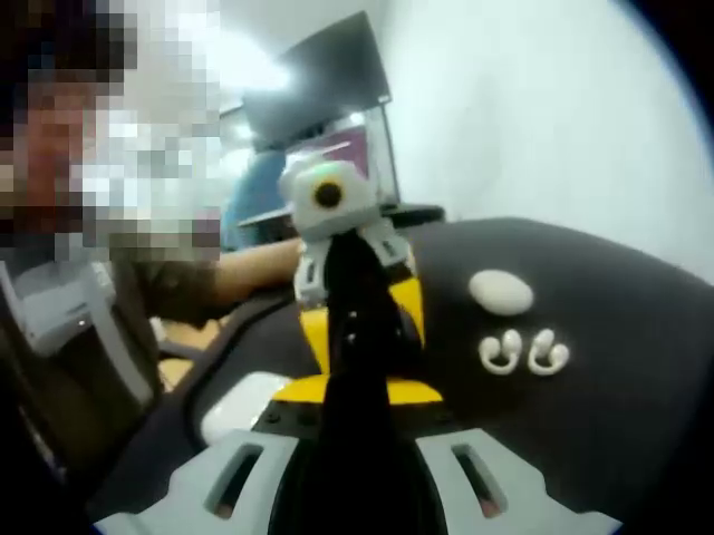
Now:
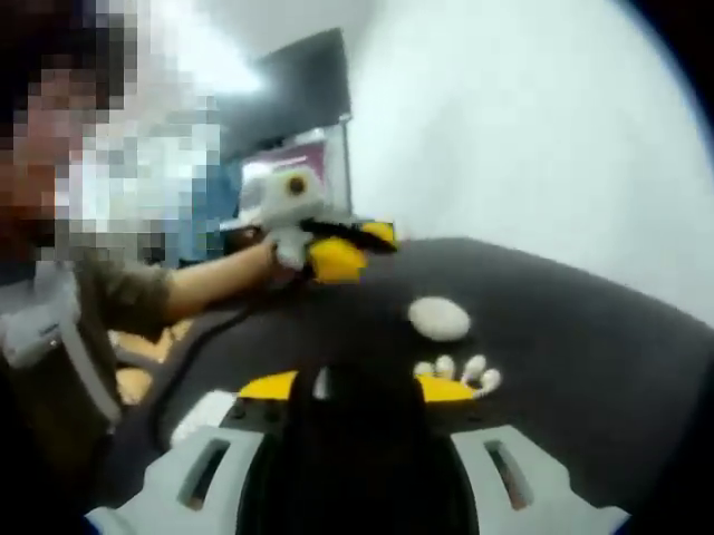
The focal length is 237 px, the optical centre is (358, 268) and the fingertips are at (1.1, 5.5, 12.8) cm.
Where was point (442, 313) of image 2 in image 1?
[504, 287]
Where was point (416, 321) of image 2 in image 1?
[478, 295]
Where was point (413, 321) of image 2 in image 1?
[475, 295]
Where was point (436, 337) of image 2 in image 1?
[500, 311]
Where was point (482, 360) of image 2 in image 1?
[550, 335]
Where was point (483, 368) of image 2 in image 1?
[552, 343]
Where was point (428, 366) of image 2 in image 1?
[495, 341]
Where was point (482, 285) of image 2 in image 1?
[539, 262]
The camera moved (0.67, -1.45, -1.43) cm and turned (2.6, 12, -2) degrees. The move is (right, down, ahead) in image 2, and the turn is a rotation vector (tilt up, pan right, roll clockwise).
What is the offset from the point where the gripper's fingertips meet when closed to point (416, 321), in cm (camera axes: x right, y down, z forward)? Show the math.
Same point in image 1: (478, 295)
Lens distortion: small
Without the rotation = (478, 295) rotated by (-2.6, -12, 2) degrees = (420, 307)
Shift in y = 307 - 321 = -14 px
Pixels from centre = 307 - 268 = 39 px
Depth = (focal length * move down - pixels from centre * move ahead) / shift = (237 * (-1.45) - 39 * (-1.43)) / (-14) = (-343.65 - (-55.77)) / (-14) = -287.88 / (-14) = 20.6 cm
Right of the camera: about 5.3 cm
Down from the camera: about 4.8 cm
From the fingertips = (right, down, depth) - fingertips = (5.3, 4.8, 20.6) - (1.1, 5.5, 12.8) = (4.2, -0.7, 7.8) cm
If I closed now, would that point be between the fingertips? no
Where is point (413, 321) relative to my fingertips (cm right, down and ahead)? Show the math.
Same point in image 1: (475, 295)
Lens distortion: small
Without the rotation = (475, 295) rotated by (-2.6, -12, 2) degrees = (418, 307)
Shift in y = 307 - 321 = -14 px
Pixels from centre = 307 - 268 = 39 px
Depth = (focal length * move down - pixels from centre * move ahead) / shift = (237 * (-1.45) - 39 * (-1.43)) / (-14) = (-343.65 - (-55.77)) / (-14) = -287.88 / (-14) = 20.6 cm
Right of the camera: about 5.0 cm
Down from the camera: about 4.8 cm
From the fingertips = (right, down, depth) - fingertips = (5.0, 4.8, 20.6) - (1.1, 5.5, 12.8) = (3.9, -0.7, 7.8) cm
If I closed now, would that point be between the fingertips? no
